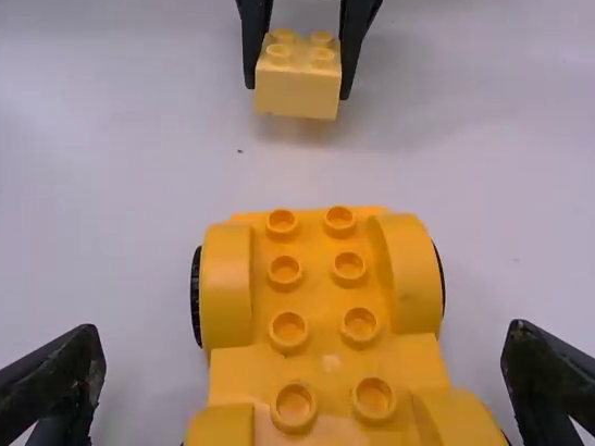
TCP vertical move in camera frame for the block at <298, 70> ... up
